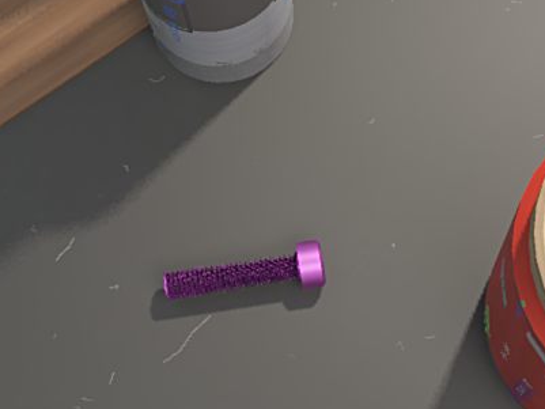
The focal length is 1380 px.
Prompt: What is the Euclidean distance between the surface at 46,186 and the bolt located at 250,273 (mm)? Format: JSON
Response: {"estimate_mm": 79}

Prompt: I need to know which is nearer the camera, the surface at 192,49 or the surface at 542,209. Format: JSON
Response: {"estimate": "surface at 542,209"}

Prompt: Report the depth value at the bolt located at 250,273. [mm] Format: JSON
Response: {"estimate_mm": 446}

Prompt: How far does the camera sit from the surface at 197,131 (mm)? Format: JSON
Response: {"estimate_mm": 473}

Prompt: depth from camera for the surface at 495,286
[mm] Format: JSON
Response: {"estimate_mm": 410}

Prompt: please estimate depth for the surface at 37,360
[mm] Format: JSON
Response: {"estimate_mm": 453}

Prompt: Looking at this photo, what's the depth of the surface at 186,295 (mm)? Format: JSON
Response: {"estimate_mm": 448}

